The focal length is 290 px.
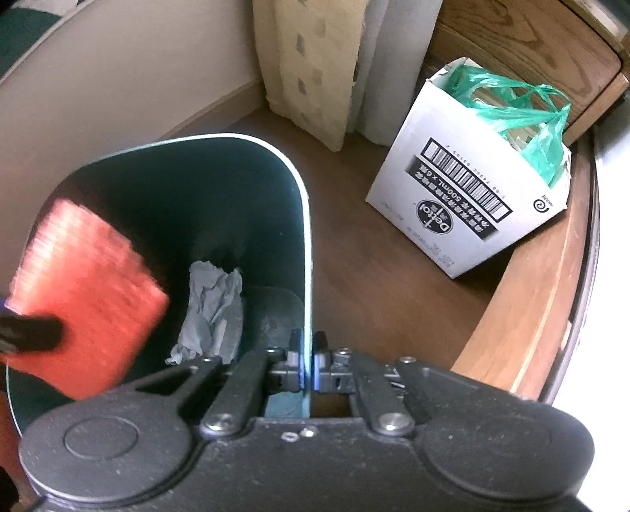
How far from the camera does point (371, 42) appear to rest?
1.051 feet

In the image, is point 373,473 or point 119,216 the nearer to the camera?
point 373,473

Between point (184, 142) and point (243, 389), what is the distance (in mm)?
128

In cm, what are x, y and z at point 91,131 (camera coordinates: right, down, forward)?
(-31.5, -19.5, 29.1)

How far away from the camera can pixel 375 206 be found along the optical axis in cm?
48.6

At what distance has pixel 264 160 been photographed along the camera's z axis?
5.58 inches

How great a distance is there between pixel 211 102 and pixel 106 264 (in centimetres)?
45.6

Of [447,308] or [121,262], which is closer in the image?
[121,262]

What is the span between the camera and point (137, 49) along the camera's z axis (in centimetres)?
25.0

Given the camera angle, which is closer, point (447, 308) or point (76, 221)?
point (76, 221)

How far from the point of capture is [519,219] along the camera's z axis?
28.3 centimetres

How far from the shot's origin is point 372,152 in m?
0.54

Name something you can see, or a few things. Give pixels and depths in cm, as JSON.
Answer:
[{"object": "green plastic bag", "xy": [520, 114], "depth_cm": 22.7}, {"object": "white cardboard box", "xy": [465, 213], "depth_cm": 34.7}]

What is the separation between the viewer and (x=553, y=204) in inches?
9.11

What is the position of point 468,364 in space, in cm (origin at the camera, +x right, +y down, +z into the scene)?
(15.5, 9.6, 24.8)

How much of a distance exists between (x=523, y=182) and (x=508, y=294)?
126 millimetres

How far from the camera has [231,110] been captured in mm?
490

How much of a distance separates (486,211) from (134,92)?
0.51 metres
